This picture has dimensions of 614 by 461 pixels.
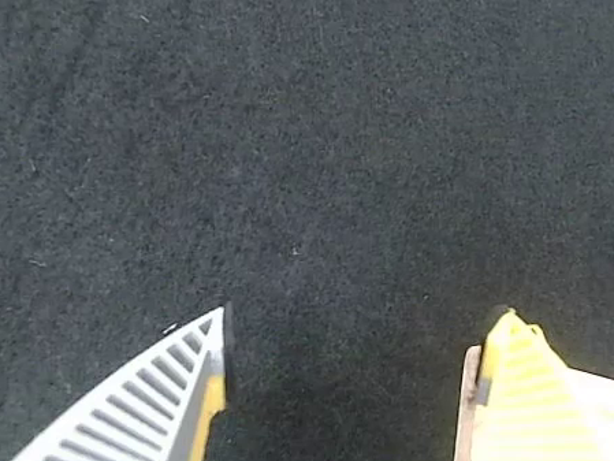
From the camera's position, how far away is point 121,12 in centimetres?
18.5

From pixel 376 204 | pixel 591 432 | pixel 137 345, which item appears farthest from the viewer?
pixel 376 204

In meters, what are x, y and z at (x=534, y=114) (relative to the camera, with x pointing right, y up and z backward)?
(0.077, 0.039, -0.217)

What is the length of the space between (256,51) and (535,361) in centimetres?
12.5

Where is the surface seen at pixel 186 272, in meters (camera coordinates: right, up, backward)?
(-0.033, -0.012, -0.168)

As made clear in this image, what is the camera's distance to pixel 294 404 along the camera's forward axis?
167mm

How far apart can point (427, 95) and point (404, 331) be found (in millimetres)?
79

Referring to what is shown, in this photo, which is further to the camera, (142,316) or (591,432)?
(142,316)

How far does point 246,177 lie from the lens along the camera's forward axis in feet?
0.596

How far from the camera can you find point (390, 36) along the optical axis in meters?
0.210

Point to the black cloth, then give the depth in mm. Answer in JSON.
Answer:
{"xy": [253, 77], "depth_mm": 192}

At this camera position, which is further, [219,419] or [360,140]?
[360,140]

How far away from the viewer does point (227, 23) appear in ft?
0.638

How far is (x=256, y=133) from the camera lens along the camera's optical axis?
0.186 m

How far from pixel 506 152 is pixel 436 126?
25 mm

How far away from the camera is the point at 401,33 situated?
8.33 inches

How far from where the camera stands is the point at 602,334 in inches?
7.87

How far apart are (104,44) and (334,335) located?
0.355 ft
